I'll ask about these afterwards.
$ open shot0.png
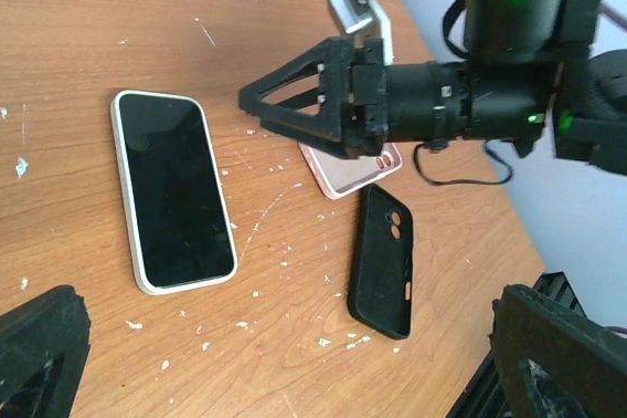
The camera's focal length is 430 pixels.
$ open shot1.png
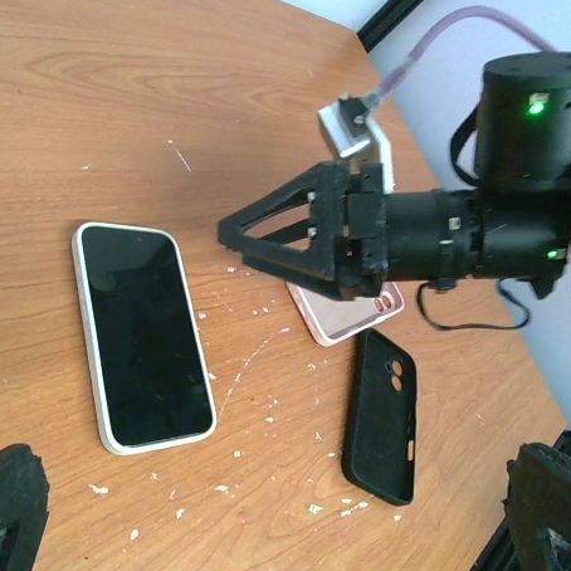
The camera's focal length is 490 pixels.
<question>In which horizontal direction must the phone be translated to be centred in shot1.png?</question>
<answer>right</answer>
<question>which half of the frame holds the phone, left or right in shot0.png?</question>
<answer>left</answer>
